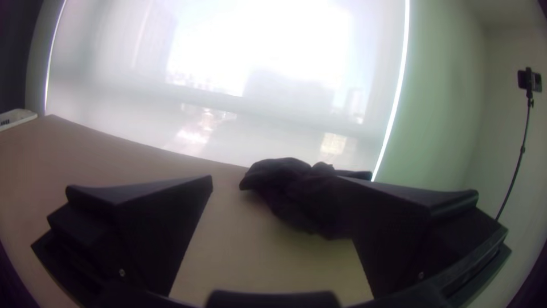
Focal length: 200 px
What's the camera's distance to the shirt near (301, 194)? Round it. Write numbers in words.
Thirteen inches.
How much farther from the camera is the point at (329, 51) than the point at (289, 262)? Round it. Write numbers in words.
Sixteen inches.
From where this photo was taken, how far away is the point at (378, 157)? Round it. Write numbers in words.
Thirty inches.
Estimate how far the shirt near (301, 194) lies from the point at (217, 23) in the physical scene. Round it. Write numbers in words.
Twenty-four inches.
